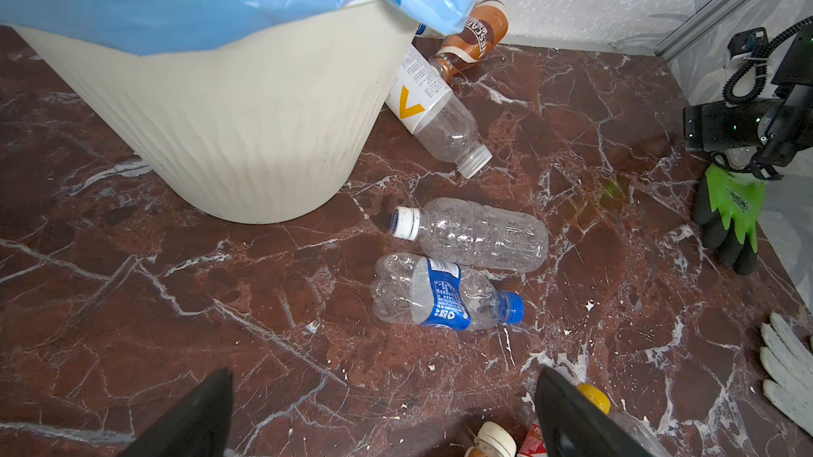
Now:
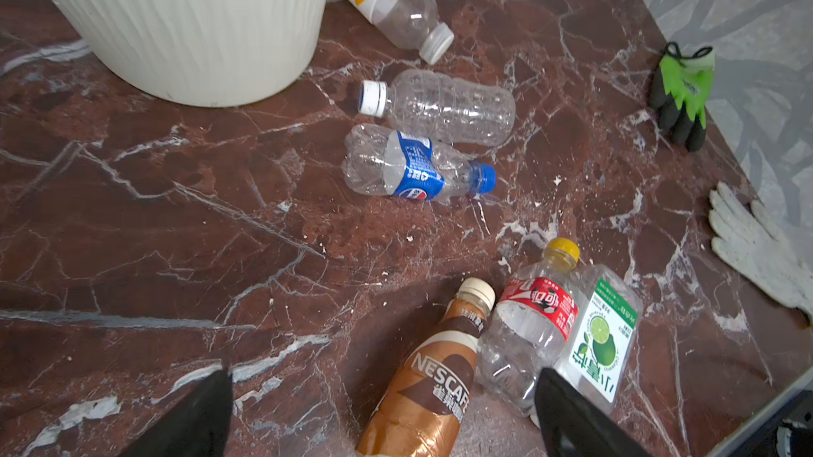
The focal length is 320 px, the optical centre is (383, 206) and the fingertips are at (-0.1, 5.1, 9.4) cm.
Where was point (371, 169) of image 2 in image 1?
[399, 305]
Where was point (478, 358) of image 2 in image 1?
out of view
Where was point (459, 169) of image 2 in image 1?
[486, 299]
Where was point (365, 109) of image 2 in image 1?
[398, 235]
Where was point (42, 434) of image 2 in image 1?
out of view
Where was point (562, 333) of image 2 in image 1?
out of view
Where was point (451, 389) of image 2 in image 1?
out of view
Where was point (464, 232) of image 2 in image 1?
[488, 362]
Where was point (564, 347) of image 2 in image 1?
out of view
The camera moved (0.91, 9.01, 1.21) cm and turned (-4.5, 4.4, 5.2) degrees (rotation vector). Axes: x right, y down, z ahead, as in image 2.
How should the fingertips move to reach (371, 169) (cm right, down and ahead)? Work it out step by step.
In image 1: (399, 305)
Lens distortion: small, but non-square pixels can throw off triangulation
Depth ≈ 27.8 cm
Right of the camera ≈ -1.0 cm
Down from the camera ≈ -3.0 cm
Offset = (right, down, depth) − fingertips = (-1.0, -3.0, 27.8) − (-0.1, 5.1, 9.4) = (-0.9, -8.1, 18.4) cm
Between the fingers? no
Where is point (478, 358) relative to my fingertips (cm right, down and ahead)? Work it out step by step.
In image 1: out of view, so can't triangulate
Depth ≈ 26.5 cm
Right of the camera ≈ 7.9 cm
Down from the camera ≈ 11.8 cm
Offset = (right, down, depth) − fingertips = (7.9, 11.8, 26.5) − (-0.1, 5.1, 9.4) = (8.0, 6.7, 17.1) cm
Between the fingers? no
